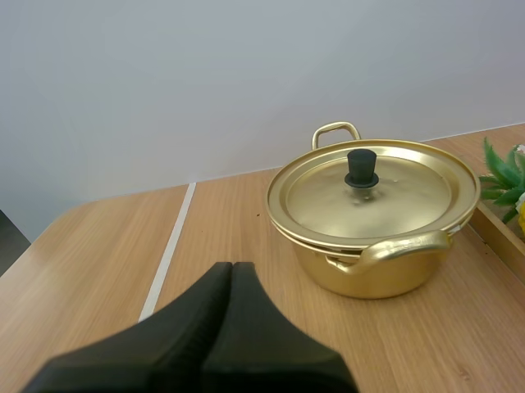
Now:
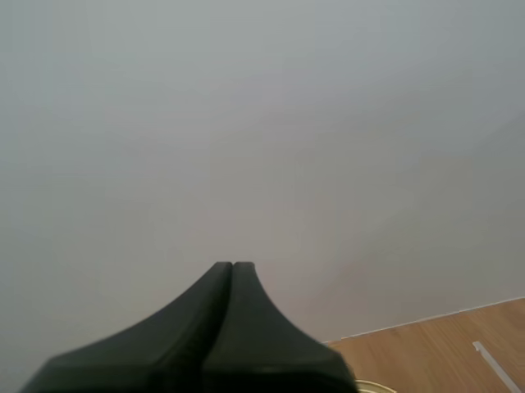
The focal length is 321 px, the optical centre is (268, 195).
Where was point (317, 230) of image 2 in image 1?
out of view
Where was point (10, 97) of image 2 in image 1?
out of view
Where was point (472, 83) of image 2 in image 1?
out of view
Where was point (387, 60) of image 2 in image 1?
out of view
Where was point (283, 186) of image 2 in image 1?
out of view
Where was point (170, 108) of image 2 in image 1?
out of view
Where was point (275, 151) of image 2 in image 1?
out of view
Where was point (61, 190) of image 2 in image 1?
out of view
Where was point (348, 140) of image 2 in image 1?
out of view
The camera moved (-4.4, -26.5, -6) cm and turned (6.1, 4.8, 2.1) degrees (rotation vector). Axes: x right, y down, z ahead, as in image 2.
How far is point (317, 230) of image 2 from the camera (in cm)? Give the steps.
In image 1: out of view, so can't triangulate
Depth by eye ≈ 43.3 cm
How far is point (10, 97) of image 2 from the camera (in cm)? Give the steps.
In image 1: out of view, so can't triangulate
Depth by eye ≈ 31.2 cm
